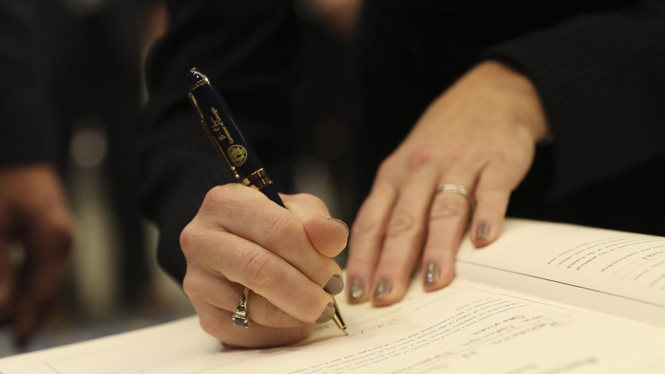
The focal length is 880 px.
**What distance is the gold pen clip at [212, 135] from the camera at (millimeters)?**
368 millimeters

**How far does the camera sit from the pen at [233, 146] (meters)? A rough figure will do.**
0.37 meters

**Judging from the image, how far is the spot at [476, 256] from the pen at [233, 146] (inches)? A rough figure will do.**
5 inches

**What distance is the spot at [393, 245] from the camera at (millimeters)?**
414 millimeters

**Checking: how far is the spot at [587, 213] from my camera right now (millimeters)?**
532 millimeters

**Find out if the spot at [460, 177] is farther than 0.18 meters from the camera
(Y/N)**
Y

